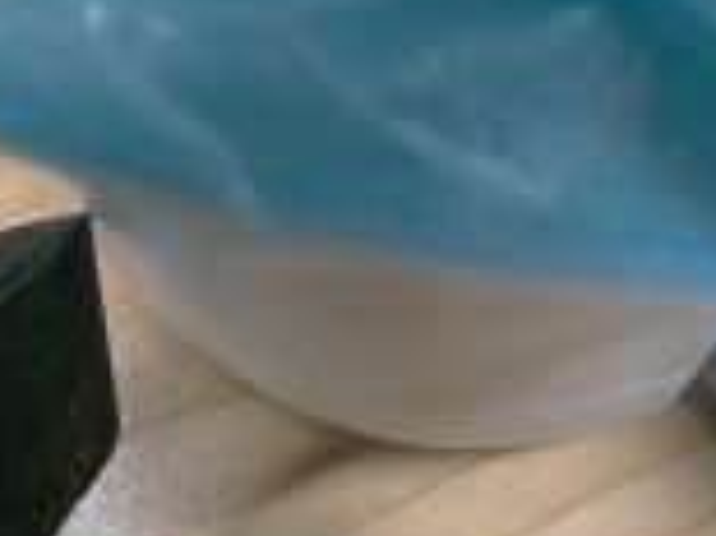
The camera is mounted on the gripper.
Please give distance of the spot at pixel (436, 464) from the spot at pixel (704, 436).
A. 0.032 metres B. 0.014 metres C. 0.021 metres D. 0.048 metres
A
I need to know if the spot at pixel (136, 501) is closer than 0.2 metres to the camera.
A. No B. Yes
B
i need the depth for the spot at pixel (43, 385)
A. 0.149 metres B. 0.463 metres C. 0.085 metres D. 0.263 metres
C
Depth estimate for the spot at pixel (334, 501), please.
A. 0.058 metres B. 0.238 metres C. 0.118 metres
C
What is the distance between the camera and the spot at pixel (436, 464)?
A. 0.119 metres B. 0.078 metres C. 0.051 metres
A
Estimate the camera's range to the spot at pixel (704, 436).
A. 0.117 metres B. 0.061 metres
A
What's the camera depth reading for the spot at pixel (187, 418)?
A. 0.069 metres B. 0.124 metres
B
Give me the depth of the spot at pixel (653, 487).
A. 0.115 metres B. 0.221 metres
A
